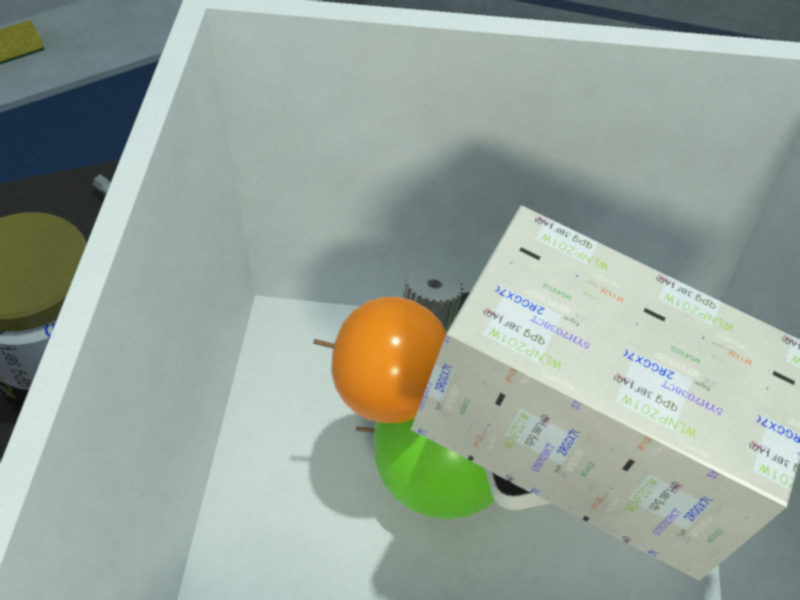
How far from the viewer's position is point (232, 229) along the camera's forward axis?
21.77 inches

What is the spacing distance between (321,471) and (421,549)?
2.80 inches

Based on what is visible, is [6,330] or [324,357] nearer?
[6,330]

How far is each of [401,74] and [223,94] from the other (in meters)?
0.09

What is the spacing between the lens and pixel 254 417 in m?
0.58

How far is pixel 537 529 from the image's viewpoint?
541 millimetres

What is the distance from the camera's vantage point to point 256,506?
1.794ft

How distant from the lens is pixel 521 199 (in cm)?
53.4

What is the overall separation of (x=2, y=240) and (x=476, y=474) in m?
0.27

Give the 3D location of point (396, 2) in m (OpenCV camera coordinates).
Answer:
(-0.006, -0.497, 1.689)

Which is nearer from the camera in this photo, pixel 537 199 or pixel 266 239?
pixel 537 199

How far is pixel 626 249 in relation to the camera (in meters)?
0.56

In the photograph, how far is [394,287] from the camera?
60.8 centimetres

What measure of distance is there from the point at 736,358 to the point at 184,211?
245 millimetres

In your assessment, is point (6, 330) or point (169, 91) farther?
point (6, 330)

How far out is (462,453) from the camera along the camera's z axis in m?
0.41

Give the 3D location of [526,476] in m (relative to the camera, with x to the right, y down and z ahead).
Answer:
(0.050, 0.070, 0.401)
